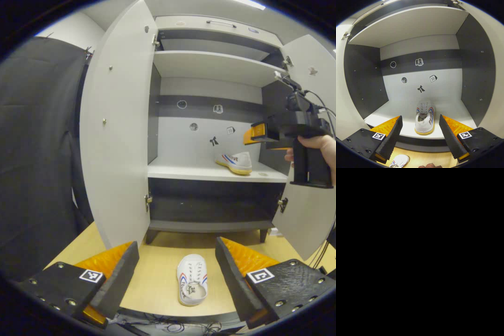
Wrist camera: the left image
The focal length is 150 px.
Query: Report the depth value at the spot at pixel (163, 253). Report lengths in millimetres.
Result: Looks like 466 millimetres.
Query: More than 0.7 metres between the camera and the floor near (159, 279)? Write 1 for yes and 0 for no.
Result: 0
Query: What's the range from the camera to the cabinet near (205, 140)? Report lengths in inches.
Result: Its depth is about 24.0 inches.
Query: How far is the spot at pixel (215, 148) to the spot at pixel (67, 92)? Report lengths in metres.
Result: Just about 0.909 metres.
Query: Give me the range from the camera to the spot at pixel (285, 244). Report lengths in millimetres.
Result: Somewhere near 413 millimetres.
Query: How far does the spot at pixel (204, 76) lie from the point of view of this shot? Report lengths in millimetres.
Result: About 504 millimetres from the camera.
